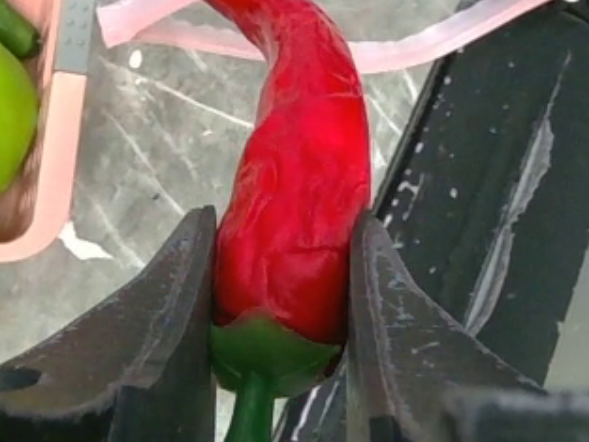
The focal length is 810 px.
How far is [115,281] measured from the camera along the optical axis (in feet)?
1.188

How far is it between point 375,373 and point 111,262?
0.966ft

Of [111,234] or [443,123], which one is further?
[443,123]

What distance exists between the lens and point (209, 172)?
0.379 m

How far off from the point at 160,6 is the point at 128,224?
122mm

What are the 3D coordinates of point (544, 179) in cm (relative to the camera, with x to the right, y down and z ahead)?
(13.6, -2.3, 43.7)

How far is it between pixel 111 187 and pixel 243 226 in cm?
24.7

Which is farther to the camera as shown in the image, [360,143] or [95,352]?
[360,143]

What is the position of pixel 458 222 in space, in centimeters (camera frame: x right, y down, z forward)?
(8.5, 0.0, 42.0)

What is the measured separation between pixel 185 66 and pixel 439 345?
0.310 metres

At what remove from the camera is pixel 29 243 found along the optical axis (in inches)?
10.65

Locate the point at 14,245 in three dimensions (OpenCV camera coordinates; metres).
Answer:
(-0.091, 0.007, 0.270)

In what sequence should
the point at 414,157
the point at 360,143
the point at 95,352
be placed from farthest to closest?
the point at 414,157 > the point at 360,143 > the point at 95,352

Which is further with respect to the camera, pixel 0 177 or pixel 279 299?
pixel 0 177

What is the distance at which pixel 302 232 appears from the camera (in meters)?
0.126

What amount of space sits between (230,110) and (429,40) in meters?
0.099

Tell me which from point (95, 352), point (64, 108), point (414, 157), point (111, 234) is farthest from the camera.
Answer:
point (414, 157)

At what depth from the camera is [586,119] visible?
44.9 cm

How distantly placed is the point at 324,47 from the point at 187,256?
69mm

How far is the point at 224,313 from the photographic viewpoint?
0.097 meters

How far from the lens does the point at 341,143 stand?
14.2 centimetres

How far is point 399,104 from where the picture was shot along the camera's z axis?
0.414m

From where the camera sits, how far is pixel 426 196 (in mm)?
415
